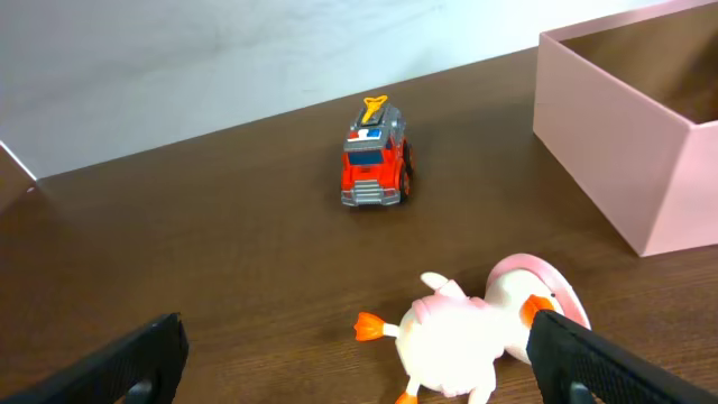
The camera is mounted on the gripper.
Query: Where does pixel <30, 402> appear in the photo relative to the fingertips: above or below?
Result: Below
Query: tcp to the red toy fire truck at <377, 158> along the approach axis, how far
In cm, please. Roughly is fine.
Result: 24 cm
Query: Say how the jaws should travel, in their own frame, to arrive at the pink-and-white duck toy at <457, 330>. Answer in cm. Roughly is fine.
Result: Right by 5 cm, down by 7 cm, forward by 7 cm
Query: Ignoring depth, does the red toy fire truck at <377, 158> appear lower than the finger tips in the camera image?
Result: No
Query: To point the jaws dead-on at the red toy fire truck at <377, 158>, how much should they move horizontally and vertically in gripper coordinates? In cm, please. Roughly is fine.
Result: Right by 2 cm, down by 4 cm
